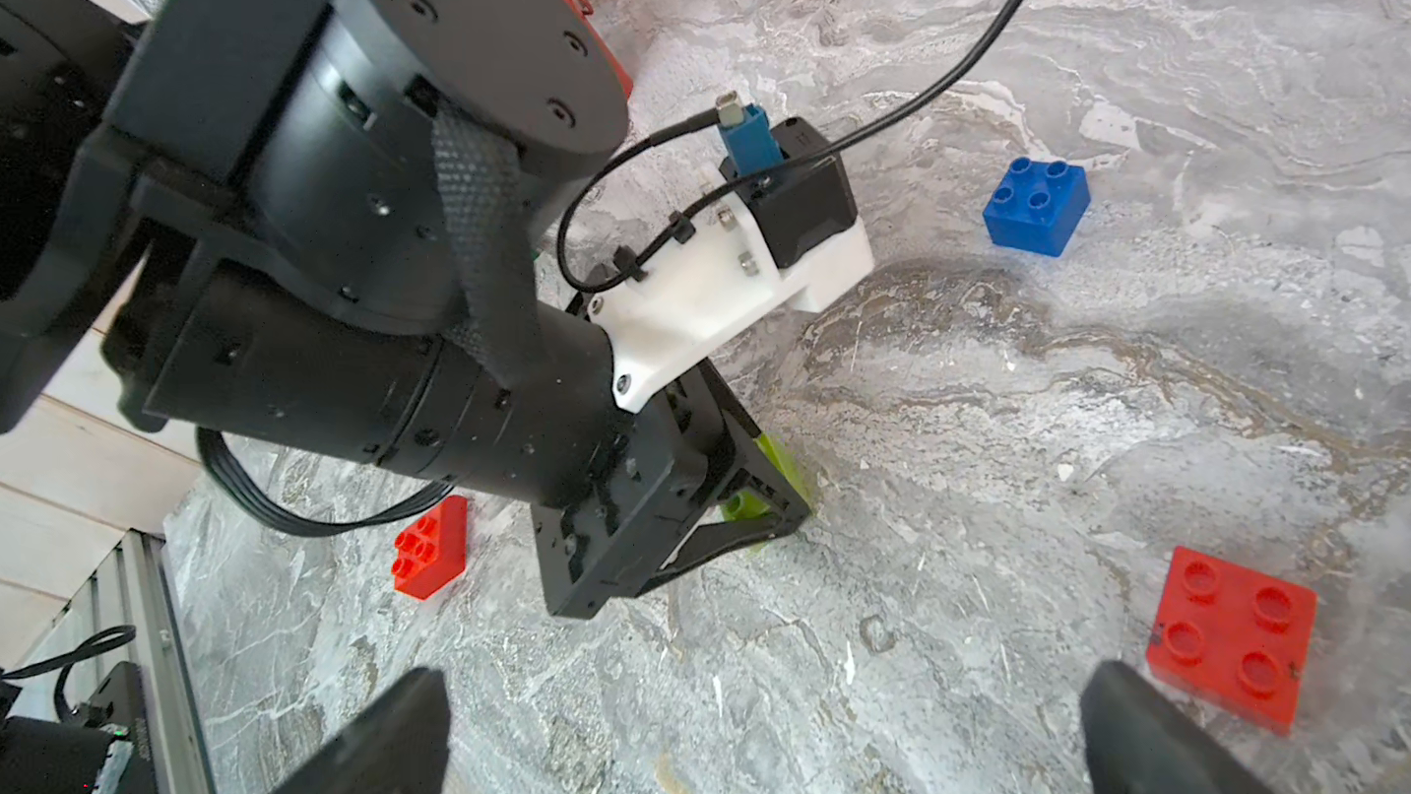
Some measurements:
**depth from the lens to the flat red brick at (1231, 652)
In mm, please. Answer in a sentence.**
Measured from the camera, the flat red brick at (1231, 652) is 173mm away.

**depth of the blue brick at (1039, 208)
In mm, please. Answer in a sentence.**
Measured from the camera, the blue brick at (1039, 208) is 276mm away.

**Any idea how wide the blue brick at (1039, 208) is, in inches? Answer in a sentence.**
A grasp on the blue brick at (1039, 208) requires a jaw opening of about 1.4in.

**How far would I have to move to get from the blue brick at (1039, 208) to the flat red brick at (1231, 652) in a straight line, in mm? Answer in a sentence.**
A string stretched from the blue brick at (1039, 208) to the flat red brick at (1231, 652) would measure 163mm.

